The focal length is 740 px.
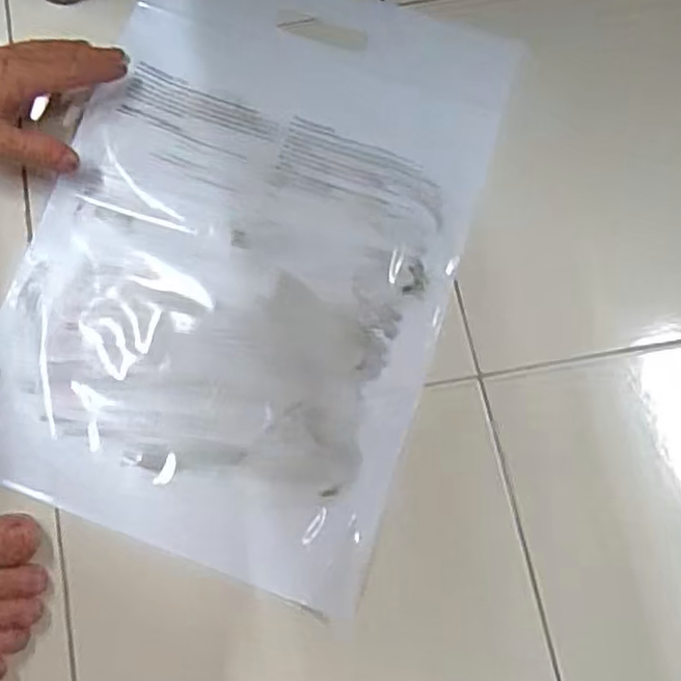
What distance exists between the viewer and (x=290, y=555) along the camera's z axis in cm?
50.1

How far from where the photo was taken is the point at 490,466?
1.728ft

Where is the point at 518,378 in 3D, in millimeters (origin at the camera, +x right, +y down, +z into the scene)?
(121, 24, 543)

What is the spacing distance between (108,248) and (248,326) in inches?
4.77

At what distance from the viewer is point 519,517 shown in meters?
0.527

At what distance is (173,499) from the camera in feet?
1.650

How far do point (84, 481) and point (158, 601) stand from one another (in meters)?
0.092

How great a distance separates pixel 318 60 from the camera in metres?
0.576

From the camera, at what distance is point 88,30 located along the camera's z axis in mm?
550

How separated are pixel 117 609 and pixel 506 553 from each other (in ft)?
0.846

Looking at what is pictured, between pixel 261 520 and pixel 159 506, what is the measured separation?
7.0cm

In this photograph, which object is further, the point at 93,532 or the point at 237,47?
the point at 237,47

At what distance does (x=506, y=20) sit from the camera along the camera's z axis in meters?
0.598

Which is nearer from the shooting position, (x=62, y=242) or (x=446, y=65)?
(x=62, y=242)

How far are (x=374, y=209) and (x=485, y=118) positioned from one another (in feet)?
0.411

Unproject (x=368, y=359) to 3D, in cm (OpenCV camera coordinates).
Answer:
(1.7, 1.1, 53.1)

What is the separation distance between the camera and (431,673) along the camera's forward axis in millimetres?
502

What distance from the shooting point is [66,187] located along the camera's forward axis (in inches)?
20.76

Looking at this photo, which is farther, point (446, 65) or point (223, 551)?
point (446, 65)

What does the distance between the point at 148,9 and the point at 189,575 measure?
0.431m

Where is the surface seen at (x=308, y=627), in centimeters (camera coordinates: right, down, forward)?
(-2.4, 18.1, 49.3)
